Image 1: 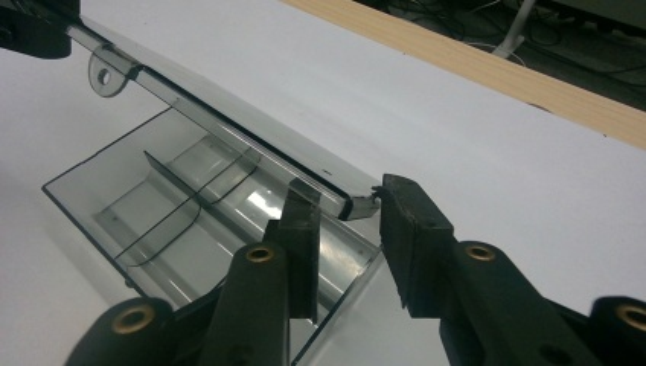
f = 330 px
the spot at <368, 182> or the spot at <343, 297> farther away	The spot at <368, 182>.
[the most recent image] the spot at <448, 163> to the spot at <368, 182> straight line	7 centimetres.
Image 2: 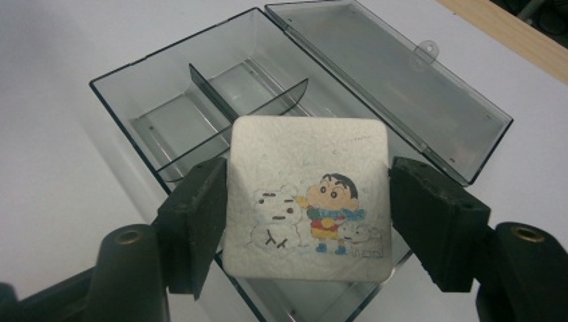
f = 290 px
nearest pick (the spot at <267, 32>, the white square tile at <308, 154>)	The white square tile at <308, 154>.
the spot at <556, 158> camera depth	23 centimetres.
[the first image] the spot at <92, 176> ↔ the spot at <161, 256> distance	7 centimetres.
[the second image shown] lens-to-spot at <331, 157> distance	10 centimetres.
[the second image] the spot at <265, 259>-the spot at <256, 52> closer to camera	The spot at <265, 259>.
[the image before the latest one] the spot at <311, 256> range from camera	8 centimetres.
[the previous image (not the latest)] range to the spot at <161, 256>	22 centimetres.
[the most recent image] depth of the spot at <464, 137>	23 centimetres.
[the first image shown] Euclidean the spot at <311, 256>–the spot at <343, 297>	14 centimetres.
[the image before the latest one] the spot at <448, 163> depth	27 centimetres.
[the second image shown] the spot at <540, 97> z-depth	25 centimetres.
